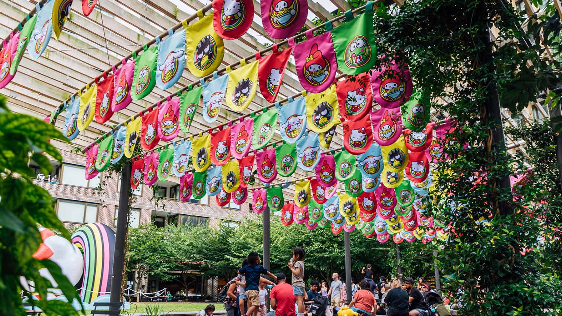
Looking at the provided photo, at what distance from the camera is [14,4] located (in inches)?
282

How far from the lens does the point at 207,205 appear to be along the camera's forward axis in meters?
32.9

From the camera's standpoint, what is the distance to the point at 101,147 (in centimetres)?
922

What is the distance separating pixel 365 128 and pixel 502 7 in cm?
328

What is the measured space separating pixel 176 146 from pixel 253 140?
2.47 m

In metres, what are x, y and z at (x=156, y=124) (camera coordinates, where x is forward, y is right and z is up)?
(7.81, -2.26, 0.60)

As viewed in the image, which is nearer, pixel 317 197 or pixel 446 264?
pixel 446 264

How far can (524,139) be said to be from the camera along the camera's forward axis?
835cm

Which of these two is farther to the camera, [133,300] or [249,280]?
[133,300]

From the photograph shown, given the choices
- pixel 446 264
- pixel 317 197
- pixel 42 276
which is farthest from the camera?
pixel 317 197

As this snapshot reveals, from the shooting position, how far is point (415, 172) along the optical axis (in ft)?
28.2

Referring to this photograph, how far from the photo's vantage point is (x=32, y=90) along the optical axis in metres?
8.87

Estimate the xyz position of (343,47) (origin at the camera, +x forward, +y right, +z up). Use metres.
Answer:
(4.83, 0.69, 1.23)

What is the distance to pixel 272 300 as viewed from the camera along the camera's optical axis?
710 centimetres

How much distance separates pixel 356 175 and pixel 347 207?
238 centimetres

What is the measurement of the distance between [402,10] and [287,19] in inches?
59.1

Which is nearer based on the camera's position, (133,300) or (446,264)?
(446,264)

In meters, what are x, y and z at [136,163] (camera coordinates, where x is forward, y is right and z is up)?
(9.89, -3.32, -0.12)

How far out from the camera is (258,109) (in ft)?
28.7

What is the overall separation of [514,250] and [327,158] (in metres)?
6.16

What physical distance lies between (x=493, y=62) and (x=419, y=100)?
1.20 meters

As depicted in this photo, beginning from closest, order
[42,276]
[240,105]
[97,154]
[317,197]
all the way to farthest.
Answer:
[42,276] < [240,105] < [97,154] < [317,197]

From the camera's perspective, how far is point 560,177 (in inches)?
315
